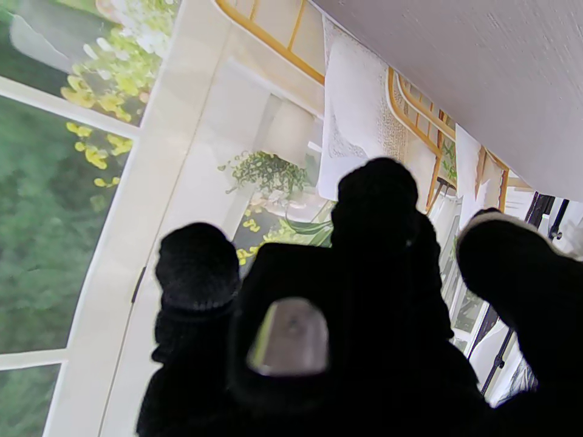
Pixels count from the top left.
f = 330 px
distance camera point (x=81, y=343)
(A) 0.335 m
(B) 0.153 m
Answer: A
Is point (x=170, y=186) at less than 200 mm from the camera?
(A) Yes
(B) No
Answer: B
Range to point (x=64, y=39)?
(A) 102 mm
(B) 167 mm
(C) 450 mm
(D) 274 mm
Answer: D
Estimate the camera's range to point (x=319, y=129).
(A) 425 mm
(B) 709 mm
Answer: A
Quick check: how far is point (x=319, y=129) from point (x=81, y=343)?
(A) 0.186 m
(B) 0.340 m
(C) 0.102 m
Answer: B
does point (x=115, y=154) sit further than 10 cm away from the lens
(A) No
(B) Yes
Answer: B
